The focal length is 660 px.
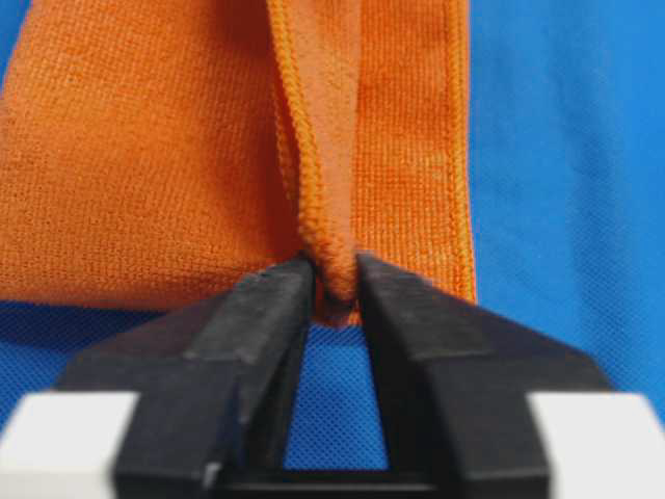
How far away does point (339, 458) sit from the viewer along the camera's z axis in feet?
0.626

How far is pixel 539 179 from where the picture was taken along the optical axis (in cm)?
22.6

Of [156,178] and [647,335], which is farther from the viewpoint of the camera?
[647,335]

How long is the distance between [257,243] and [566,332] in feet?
0.349

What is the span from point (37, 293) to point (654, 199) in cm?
19.7

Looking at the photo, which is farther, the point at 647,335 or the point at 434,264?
the point at 647,335

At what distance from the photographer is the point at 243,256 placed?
0.163 m

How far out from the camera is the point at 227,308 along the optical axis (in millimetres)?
113

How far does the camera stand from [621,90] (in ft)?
0.787

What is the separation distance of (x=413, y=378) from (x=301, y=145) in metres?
0.063

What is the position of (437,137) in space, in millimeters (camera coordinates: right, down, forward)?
(35, -33, 200)

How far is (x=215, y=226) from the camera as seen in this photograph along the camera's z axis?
16.8cm

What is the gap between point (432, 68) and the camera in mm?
210

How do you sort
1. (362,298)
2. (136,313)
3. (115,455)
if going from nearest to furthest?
(115,455) → (362,298) → (136,313)

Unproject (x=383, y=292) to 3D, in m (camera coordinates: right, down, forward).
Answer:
(0.012, 0.009, 0.127)

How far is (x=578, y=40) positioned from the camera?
0.810 ft

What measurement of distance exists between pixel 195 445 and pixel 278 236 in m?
0.096

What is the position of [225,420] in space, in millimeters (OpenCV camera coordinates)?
(-12, 22, 83)

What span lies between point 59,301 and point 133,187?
0.035 meters

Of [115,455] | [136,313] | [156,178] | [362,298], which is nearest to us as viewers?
[115,455]

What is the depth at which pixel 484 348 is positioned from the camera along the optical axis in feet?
0.315

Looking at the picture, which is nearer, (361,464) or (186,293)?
(186,293)

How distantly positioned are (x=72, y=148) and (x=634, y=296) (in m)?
0.176
